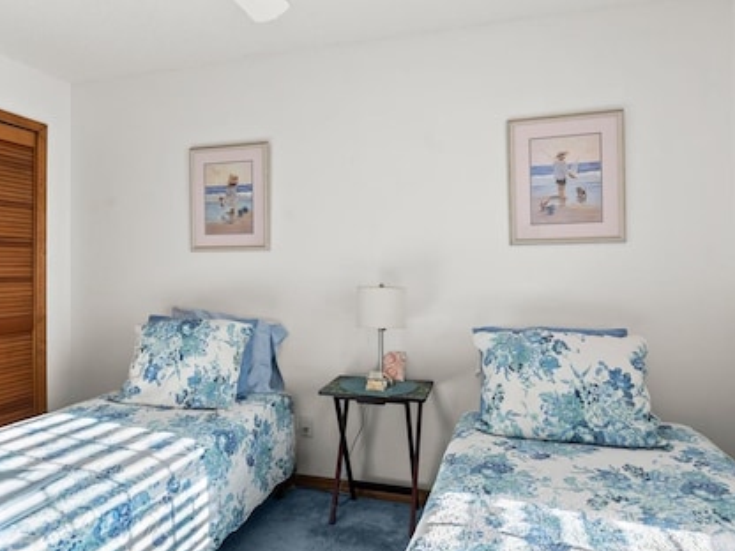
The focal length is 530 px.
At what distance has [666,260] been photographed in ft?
8.51

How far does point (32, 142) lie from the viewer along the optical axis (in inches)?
127

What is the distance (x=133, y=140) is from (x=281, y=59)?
3.62 ft

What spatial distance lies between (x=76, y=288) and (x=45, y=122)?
1066 mm

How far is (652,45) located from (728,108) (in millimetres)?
451

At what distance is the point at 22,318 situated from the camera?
312 centimetres

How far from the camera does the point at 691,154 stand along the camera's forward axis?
259cm

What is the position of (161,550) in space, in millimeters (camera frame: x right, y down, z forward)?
(-704, 939, 1729)

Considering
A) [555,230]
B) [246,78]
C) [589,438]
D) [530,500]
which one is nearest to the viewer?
[530,500]

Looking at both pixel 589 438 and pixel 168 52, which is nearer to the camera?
pixel 589 438

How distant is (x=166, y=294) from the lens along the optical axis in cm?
328

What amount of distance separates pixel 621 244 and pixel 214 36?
7.70 feet

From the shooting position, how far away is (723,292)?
2534 mm

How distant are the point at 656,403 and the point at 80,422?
2.66 metres

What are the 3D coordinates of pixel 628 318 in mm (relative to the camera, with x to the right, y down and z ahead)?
(1247, 215, 2624)

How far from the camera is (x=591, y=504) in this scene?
1556 millimetres

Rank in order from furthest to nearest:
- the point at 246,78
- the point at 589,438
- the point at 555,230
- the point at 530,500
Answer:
1. the point at 246,78
2. the point at 555,230
3. the point at 589,438
4. the point at 530,500

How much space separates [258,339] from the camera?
9.53ft

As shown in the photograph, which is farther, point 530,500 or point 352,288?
point 352,288

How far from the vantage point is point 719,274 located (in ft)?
8.33

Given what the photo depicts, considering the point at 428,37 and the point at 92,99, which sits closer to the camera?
the point at 428,37

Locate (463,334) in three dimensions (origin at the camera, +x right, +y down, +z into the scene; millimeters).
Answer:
(495, 314, 2788)

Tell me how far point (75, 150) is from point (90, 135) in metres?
0.16
